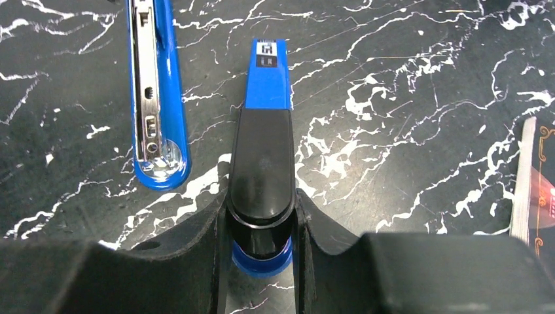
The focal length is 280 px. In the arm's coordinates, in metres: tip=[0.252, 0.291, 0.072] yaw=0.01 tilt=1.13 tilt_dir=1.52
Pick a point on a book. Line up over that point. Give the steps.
Book: pixel (533, 217)
Going straight down, the gripper lands at: (263, 193)
Offset right in the picture ≈ 0.216 m
Offset up in the picture ≈ -0.011 m
Picture right, in the arm's axes = (cos(yaw), sin(yaw)) = (cos(0.01), sin(0.01)) = (1.000, 0.010)
Picture up, in the arm's axes = (-sin(yaw), cos(yaw)) = (-0.010, 1.000)
Move = offset right × picture right + offset up × picture up = 0.216 × (1.000, 0.010) + (-0.011) × (-0.010, 1.000) = (0.216, -0.009) m
Goal = tip + move = (0.252, 0.291) + (0.216, -0.009) = (0.468, 0.282) m
Distance to move = √(0.216² + (-0.009)²) = 0.216 m
Already lined up (within 0.02 m)? 0.216 ≥ 0.02, so no
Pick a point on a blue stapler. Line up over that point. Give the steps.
Blue stapler: pixel (160, 147)
Going straight down, the gripper lands at: (263, 193)
Offset right in the picture ≈ -0.062 m
Offset up in the picture ≈ 0.032 m
Picture right, in the arm's axes = (cos(yaw), sin(yaw)) = (cos(0.01), sin(0.01)) = (1.000, 0.010)
Picture up, in the arm's axes = (-sin(yaw), cos(yaw)) = (-0.010, 1.000)
Move = offset right × picture right + offset up × picture up = -0.062 × (1.000, 0.010) + 0.032 × (-0.010, 1.000) = (-0.062, 0.031) m
Goal = tip + move = (0.252, 0.291) + (-0.062, 0.031) = (0.190, 0.322) m
Distance to move = √((-0.062)² + 0.031²) = 0.069 m
Already lined up (within 0.02 m)? 0.069 ≥ 0.02, so no
